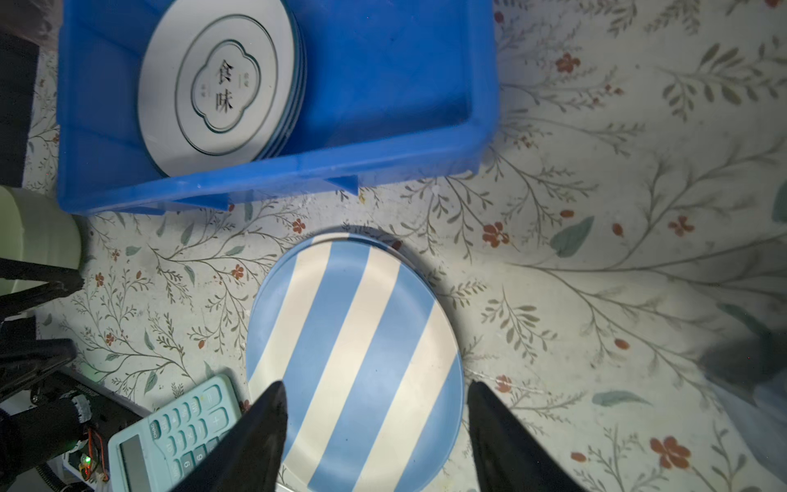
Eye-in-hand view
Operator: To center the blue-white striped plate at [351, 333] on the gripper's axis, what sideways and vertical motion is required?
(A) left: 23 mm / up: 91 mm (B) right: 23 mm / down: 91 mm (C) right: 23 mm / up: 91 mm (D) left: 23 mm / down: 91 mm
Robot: D
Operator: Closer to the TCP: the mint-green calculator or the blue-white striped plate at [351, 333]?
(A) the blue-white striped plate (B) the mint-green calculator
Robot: A
